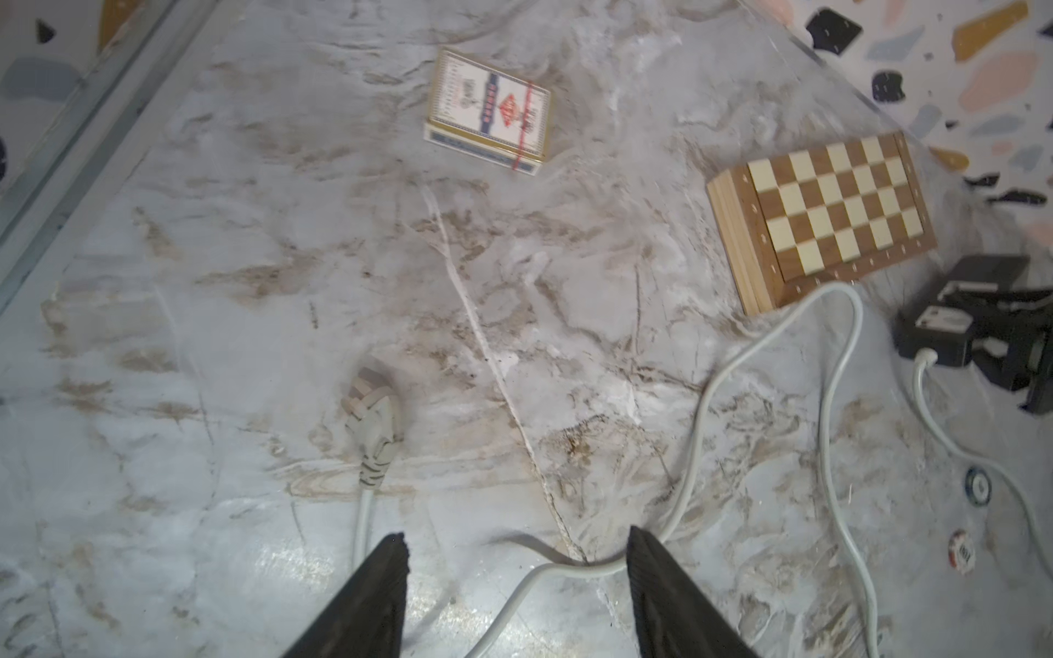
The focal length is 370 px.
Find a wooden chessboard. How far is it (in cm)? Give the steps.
Location: (820, 213)
Endpoints: (801, 150), (841, 280)
Span in the image = sqrt((841 - 801)^2 + (280 - 150)^2) = 136 px
Actual span: about 12.1 cm
Distance = focal length * actual span / span in the image = 370 * 12.1 / 136 = 32.9 cm
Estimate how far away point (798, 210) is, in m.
0.341
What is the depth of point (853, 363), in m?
0.383
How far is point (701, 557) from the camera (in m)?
0.307
